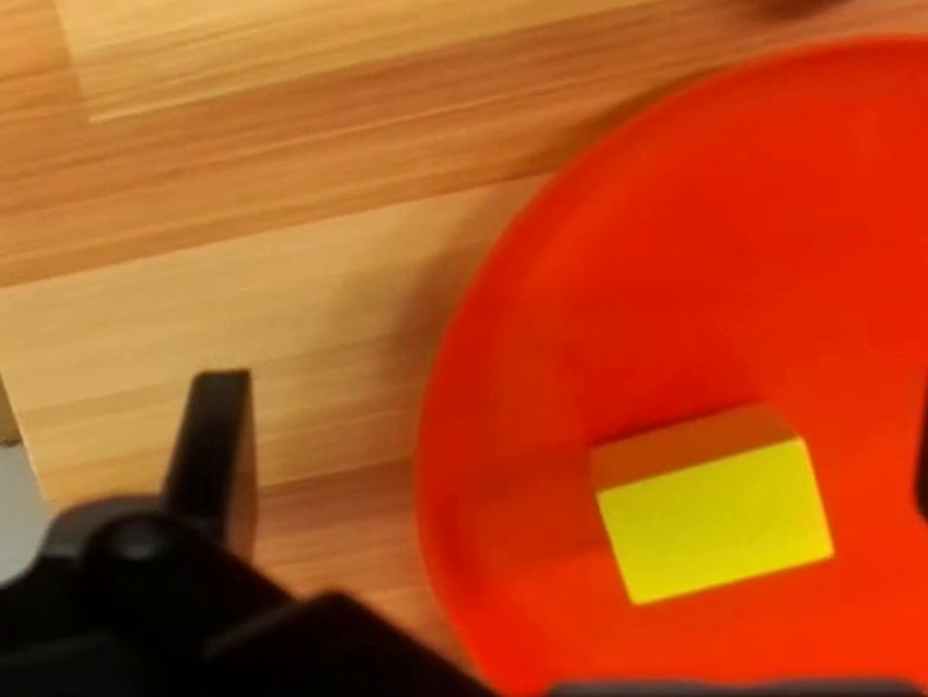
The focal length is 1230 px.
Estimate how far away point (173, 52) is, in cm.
25.1
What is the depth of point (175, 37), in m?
0.249
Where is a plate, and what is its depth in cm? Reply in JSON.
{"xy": [871, 224], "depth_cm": 26.3}
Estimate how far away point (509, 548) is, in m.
0.289
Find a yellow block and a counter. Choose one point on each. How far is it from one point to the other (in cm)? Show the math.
Yellow block: at (715, 523), depth ≈ 24.5 cm
Counter: at (252, 54), depth ≈ 25.1 cm
Difference across the image ≈ 13.2 cm
Depth difference = 25.1 - 24.5 = 0.6 cm
Total distance = sqrt(difference across the image^2 + depth difference^2) = sqrt(13.2^2 + 0.6^2) = 13.2 cm
